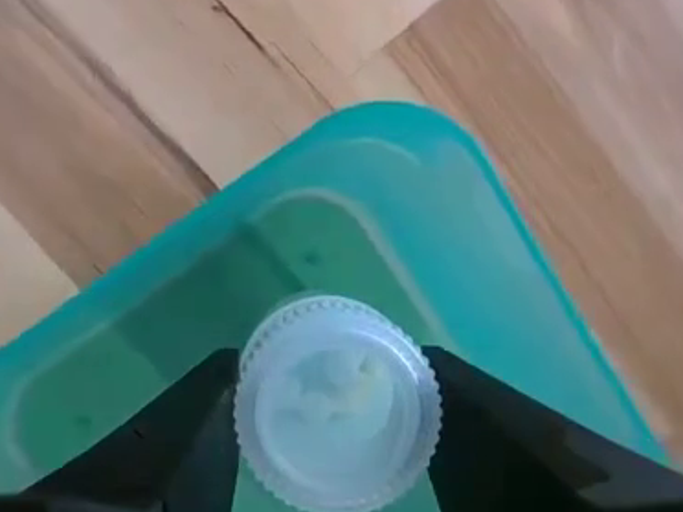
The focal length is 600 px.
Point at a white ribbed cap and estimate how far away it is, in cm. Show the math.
Position in the image: (336, 406)
Edge pixels: (235, 393), (439, 421)
Size in the image = √((439 − 235)² + (421 − 393)²) = 206 px
Physical size ≈ 3.1 cm
Distance = focal length × physical size ÷ size in the image = 600 × 3.1 ÷ 206 = 9.0 cm
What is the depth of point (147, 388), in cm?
16.0
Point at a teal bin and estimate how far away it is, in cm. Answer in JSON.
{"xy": [404, 133], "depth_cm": 15.8}
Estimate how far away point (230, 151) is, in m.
0.155
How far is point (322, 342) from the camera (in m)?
0.086
